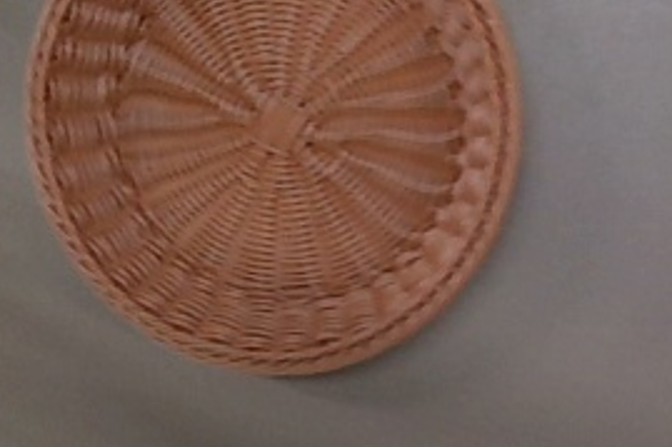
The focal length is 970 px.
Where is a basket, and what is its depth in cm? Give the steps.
Pixel: (276, 113)
Opposite edges: (31, 117), (518, 117)
Size in the image = 518 − 31 = 487 px
Physical size ≈ 28.8 cm
Distance = focal length × physical size ÷ size in the image = 970 × 28.8 ÷ 487 = 57.4 cm
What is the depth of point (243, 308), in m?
0.612
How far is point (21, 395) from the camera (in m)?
0.661
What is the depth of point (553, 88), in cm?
58.6
